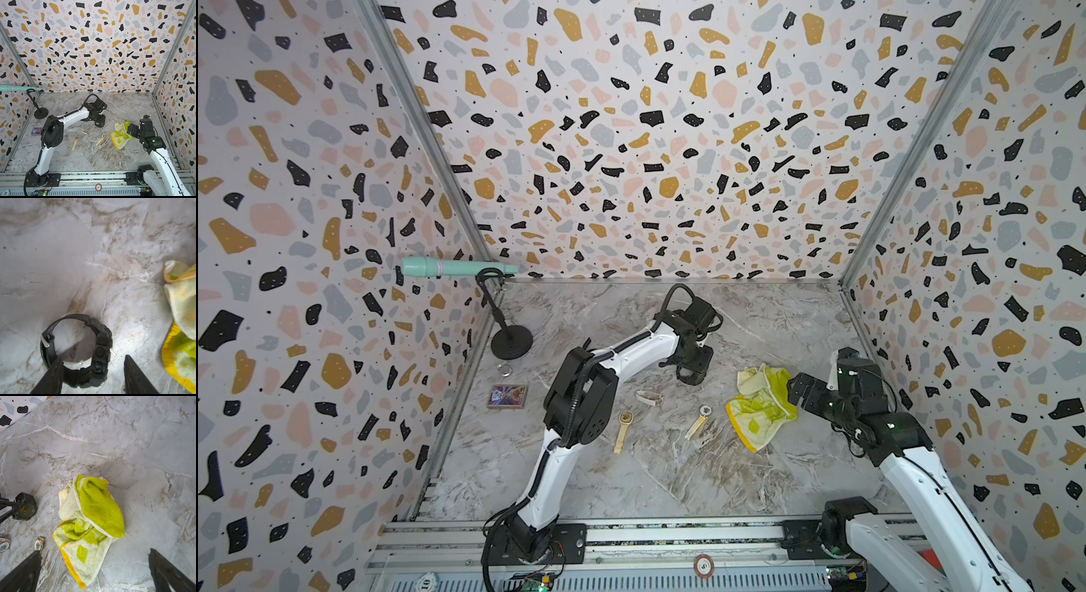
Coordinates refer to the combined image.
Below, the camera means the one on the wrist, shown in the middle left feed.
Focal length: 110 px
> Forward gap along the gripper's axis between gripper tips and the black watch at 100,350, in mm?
~7 mm
